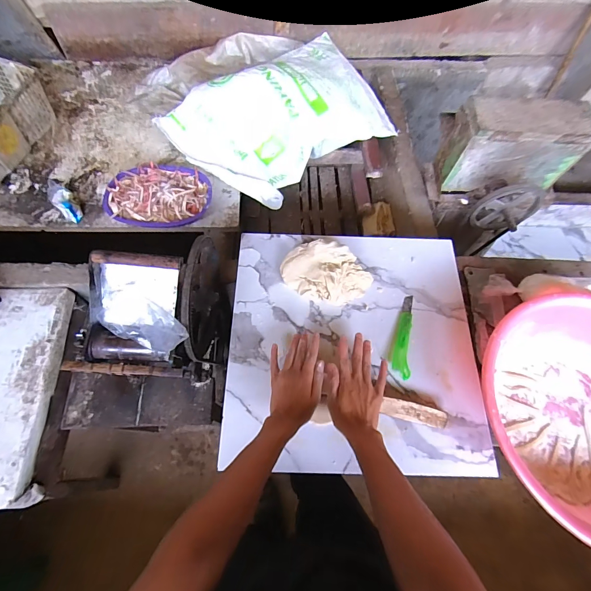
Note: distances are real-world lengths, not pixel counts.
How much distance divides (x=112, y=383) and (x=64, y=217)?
0.56 meters

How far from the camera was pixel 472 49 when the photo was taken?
4.994 feet

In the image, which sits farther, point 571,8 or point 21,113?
point 571,8

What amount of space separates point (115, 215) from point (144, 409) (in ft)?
1.80

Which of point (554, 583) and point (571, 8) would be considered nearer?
point (554, 583)

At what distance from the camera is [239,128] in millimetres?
1046

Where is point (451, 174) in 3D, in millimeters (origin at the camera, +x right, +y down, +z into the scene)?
(477, -370, 1036)

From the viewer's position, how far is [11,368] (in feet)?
2.84

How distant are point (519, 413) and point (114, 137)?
1428 mm

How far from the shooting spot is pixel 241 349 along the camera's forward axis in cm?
67.6

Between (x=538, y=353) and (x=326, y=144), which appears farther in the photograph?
(x=326, y=144)

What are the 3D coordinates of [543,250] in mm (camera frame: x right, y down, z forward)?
(1362, -245, 1867)

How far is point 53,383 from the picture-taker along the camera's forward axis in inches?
34.51

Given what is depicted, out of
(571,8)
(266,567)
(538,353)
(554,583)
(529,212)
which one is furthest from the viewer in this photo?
(571,8)

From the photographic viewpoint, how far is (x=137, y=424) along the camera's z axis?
823 millimetres

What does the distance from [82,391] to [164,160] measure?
0.77 meters

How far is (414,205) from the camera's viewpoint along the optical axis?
114.1 centimetres

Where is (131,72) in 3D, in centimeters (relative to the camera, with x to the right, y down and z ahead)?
(-63.7, -86.7, 132.2)

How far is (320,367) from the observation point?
2.008ft

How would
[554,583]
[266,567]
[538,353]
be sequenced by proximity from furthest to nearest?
1. [554,583]
2. [538,353]
3. [266,567]

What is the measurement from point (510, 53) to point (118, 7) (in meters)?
1.67

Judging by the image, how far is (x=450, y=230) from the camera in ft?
3.80

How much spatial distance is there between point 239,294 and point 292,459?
340mm
